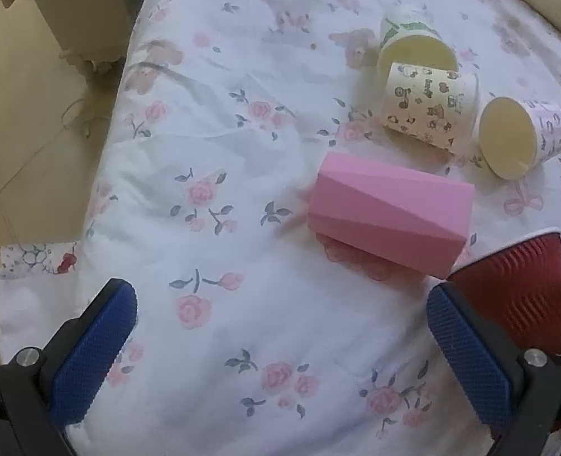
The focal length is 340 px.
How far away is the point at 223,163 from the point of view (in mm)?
242

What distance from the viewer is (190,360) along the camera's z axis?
184 millimetres

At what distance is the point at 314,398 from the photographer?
185 millimetres

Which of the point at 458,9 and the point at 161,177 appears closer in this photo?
the point at 161,177

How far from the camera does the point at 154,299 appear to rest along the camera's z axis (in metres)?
0.195

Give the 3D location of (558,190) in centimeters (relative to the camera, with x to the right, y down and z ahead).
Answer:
(26.6, -2.6, 24.9)

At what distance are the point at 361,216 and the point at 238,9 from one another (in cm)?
26.2

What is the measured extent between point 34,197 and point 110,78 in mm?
417

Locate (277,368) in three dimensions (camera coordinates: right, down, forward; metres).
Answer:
(-0.002, 0.083, 0.191)

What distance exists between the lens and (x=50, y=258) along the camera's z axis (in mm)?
519

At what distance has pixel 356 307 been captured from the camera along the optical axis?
0.691ft

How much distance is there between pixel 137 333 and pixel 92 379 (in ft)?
0.360

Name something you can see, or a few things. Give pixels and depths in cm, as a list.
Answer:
- pink faceted cup [391, 212]: 18.5 cm
- bed [223, 140]: 24.9 cm
- floor [17, 140]: 81.0 cm

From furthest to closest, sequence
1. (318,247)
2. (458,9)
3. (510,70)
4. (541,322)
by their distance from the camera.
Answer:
1. (458,9)
2. (510,70)
3. (318,247)
4. (541,322)

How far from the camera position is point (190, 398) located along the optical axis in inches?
6.86

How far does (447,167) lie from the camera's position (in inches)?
10.03

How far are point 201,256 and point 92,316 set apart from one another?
4.98 inches

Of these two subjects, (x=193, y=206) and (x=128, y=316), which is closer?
(x=128, y=316)
